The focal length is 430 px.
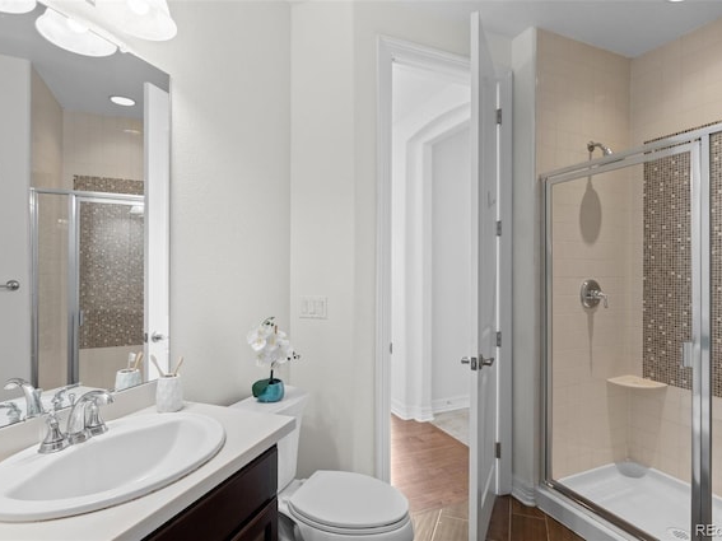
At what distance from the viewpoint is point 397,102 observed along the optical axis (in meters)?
3.38

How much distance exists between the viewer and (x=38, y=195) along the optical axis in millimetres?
1156

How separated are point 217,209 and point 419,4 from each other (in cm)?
138

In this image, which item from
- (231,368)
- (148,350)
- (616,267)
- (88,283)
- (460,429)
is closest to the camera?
(88,283)

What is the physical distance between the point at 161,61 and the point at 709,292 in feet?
7.44

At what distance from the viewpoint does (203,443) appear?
114 centimetres

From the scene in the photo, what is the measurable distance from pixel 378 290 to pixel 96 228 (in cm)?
112

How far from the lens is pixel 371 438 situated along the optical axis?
1971 millimetres

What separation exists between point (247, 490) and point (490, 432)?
54.6 inches

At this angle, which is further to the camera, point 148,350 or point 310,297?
point 310,297

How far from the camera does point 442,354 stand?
3.73 metres

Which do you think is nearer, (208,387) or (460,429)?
(208,387)

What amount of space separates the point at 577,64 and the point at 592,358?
164cm

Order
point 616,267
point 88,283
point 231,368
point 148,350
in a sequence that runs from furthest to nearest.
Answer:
point 616,267, point 231,368, point 148,350, point 88,283

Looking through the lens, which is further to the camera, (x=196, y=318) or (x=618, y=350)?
(x=618, y=350)

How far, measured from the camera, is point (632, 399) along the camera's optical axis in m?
2.22

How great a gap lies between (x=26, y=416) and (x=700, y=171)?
7.78ft

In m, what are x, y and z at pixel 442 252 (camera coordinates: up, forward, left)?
(0.16, 3.70, -0.71)

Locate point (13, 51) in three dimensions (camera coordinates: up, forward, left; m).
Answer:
(0.56, 1.12, 0.90)

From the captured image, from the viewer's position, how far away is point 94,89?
1.37 metres

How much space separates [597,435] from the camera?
229 centimetres

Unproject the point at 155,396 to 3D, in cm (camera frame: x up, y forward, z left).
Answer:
(-44, 150, 71)

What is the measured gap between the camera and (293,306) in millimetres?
2067
